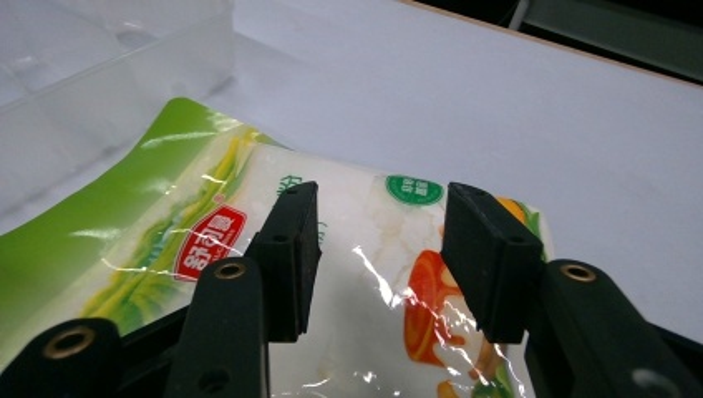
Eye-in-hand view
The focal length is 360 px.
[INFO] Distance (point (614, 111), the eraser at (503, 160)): no eraser in this image
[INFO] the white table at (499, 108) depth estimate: 276 mm
